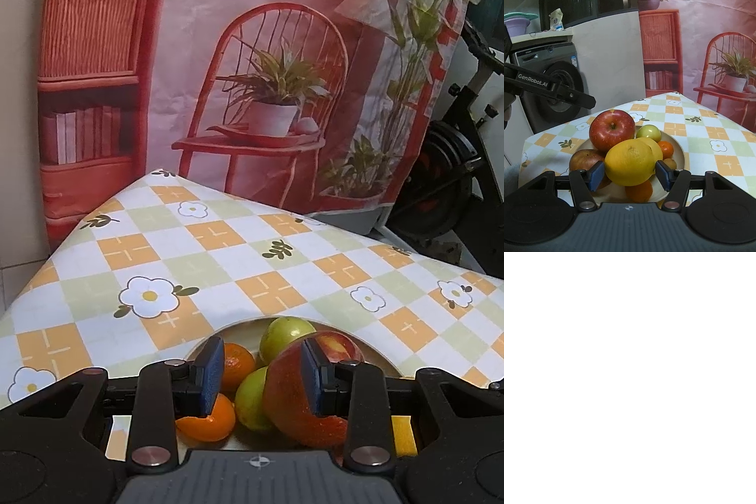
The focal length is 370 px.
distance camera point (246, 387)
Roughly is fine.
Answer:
23 centimeters.
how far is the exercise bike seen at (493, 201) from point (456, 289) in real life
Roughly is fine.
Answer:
91 centimeters.
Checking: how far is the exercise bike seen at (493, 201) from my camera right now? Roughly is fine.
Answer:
113 centimeters.
